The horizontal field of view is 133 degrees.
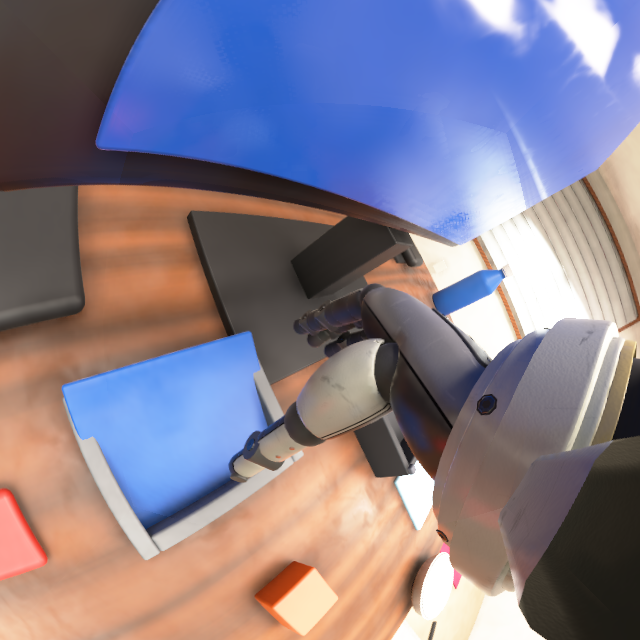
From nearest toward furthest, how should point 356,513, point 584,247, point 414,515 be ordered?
point 356,513, point 414,515, point 584,247

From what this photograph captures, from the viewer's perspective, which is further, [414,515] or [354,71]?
[414,515]

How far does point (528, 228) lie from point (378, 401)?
128.13 inches

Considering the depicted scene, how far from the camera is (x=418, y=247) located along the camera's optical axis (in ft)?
10.20

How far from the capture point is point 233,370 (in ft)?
0.59

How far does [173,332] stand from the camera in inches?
7.49

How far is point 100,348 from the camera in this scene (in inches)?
5.66

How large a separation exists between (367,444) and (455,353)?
0.25 meters

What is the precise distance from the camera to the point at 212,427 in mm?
160

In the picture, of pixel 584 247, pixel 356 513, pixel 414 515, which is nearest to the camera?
pixel 356 513

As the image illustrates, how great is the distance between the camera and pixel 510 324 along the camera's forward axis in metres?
2.61

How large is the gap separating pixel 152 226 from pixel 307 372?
20.6 cm

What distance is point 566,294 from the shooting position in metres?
2.11

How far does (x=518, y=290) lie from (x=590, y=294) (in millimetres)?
898

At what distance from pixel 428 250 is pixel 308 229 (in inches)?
120.61

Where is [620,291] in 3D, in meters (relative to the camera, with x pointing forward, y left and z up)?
(1.666, -3.211, 0.305)

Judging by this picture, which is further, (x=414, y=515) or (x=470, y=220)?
(x=414, y=515)

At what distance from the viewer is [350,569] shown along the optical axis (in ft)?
0.65

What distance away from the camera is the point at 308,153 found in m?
0.08

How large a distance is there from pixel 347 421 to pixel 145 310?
0.17m

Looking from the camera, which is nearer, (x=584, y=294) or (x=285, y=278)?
(x=285, y=278)

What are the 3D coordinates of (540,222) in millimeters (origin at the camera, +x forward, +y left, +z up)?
(2143, -2342, 1035)

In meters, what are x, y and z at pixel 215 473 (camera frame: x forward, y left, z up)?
(0.154, 0.069, -0.101)
